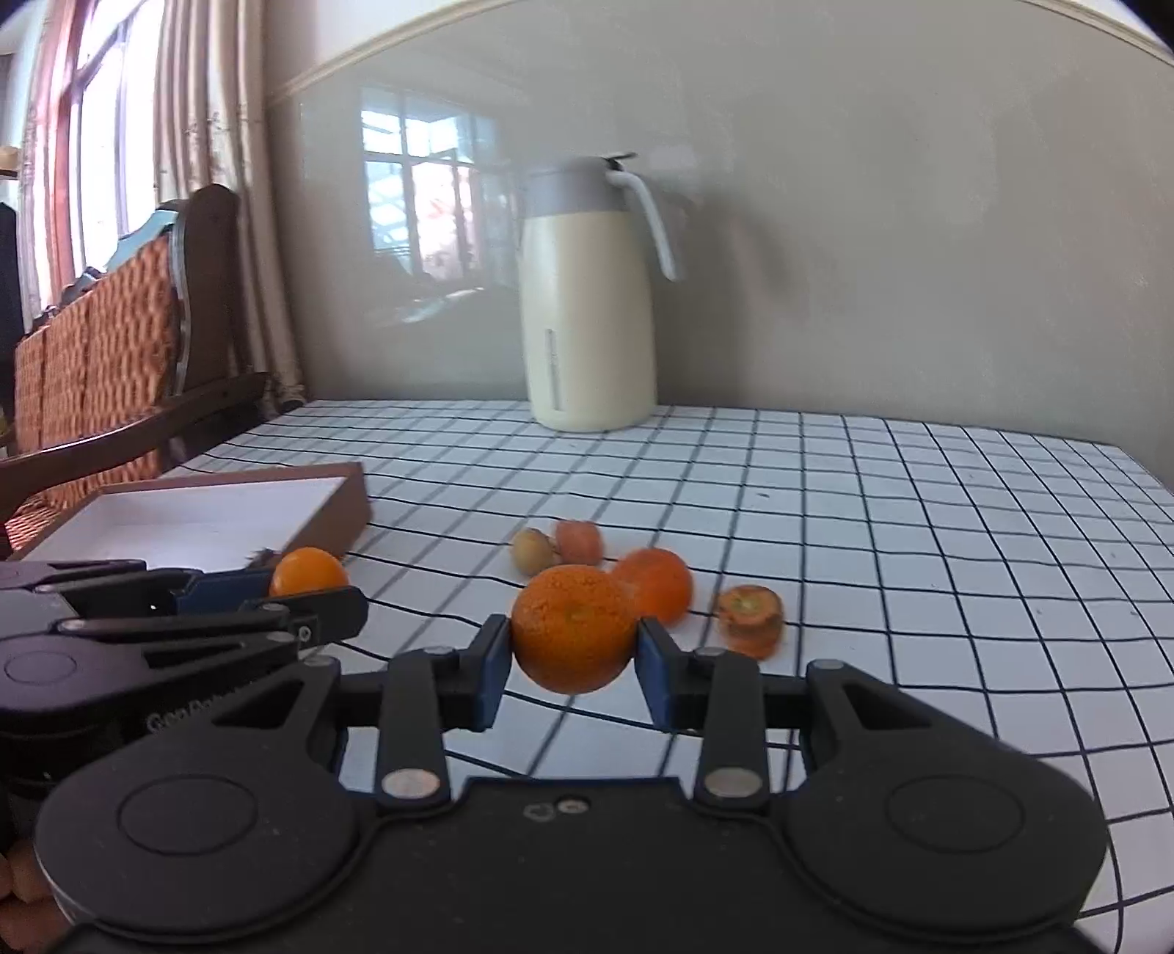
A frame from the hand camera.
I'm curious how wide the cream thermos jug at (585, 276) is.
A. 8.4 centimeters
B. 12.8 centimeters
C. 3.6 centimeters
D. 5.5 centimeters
B
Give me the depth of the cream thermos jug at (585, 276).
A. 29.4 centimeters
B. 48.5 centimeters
B
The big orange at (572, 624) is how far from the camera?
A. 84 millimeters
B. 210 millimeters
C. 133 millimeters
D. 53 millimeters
C
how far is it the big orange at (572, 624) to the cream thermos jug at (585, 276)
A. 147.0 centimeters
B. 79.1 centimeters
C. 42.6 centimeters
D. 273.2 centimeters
C
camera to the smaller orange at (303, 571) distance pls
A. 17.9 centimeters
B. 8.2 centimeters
A
